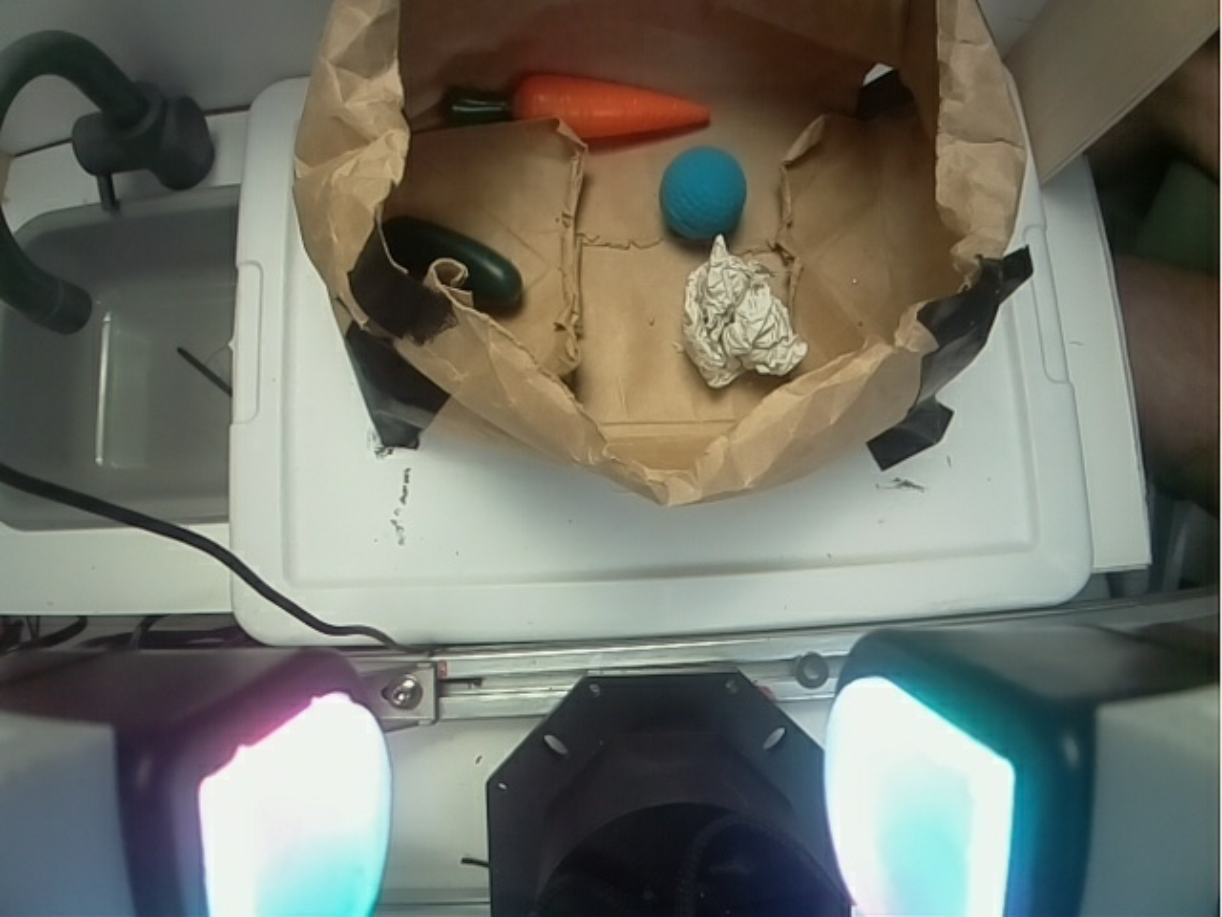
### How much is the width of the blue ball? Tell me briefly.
My estimate is 0.038 metres.

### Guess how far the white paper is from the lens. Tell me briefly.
Depth: 0.267 metres.

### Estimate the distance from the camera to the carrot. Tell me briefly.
0.295 metres or so.

